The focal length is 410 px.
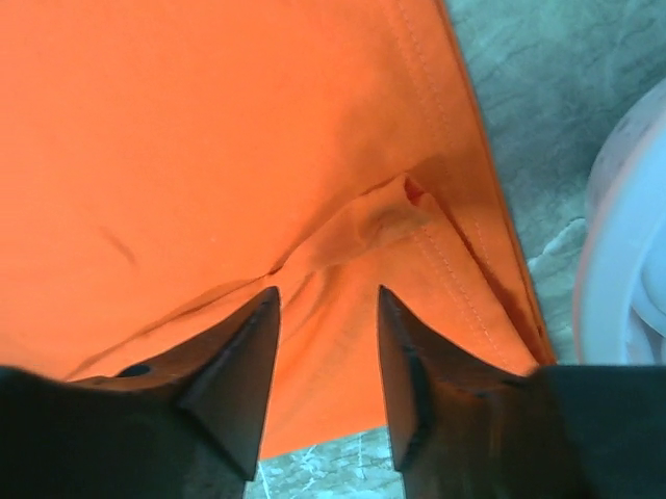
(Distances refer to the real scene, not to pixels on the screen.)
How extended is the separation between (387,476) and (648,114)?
0.244m

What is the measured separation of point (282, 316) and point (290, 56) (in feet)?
0.425

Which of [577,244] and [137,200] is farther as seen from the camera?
[137,200]

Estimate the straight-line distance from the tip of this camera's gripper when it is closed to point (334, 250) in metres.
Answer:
0.042

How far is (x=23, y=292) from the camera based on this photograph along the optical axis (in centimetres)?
26.2

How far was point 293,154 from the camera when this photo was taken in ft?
0.597

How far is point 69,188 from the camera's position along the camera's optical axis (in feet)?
0.713

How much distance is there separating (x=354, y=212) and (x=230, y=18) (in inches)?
3.66

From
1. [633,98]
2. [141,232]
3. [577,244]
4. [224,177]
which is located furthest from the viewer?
[141,232]

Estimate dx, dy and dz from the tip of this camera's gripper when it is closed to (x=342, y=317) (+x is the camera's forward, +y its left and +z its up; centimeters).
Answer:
(6.5, -0.6, -1.8)

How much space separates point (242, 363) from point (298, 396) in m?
0.164

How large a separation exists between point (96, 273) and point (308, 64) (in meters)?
0.176

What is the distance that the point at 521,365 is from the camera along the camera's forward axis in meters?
0.203

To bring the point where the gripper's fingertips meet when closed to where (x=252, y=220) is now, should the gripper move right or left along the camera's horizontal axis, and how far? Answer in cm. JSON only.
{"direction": "left", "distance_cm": 3.8}

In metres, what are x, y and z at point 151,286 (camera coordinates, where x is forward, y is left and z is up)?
(0.235, 0.109, -0.022)

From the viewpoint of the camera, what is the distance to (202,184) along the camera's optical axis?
19.9 cm

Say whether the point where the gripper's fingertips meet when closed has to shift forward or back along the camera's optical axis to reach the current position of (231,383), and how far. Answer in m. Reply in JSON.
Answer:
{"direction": "back", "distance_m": 0.061}

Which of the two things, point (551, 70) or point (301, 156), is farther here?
point (301, 156)

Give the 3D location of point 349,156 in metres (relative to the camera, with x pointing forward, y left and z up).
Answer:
(0.177, -0.003, 0.039)

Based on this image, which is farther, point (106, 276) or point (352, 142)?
point (106, 276)

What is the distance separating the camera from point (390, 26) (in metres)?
0.152

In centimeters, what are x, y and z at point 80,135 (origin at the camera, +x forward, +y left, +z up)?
(20.2, 13.0, 5.6)

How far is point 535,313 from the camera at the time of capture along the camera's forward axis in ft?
0.617

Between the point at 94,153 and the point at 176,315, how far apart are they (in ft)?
0.324

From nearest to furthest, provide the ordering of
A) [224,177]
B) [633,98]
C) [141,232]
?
[633,98]
[224,177]
[141,232]

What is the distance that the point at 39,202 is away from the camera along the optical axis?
0.226m

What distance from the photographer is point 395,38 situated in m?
0.153
